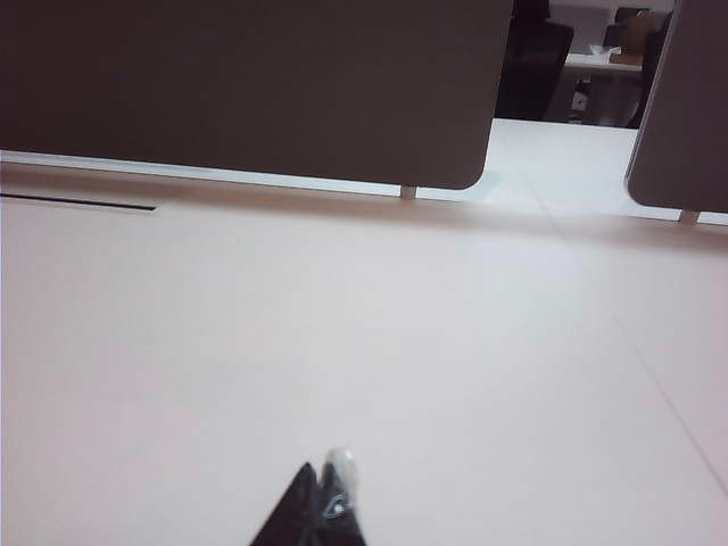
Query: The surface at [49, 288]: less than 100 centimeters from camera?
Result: Yes
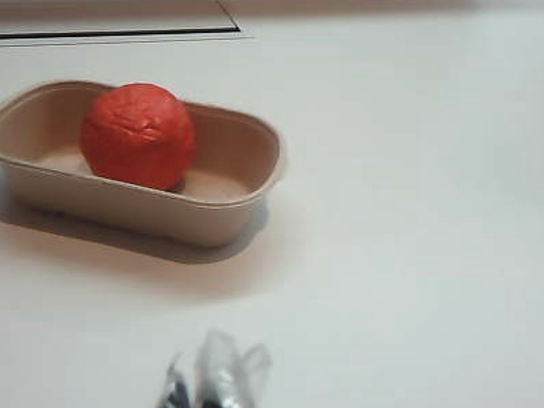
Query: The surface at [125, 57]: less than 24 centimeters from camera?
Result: No
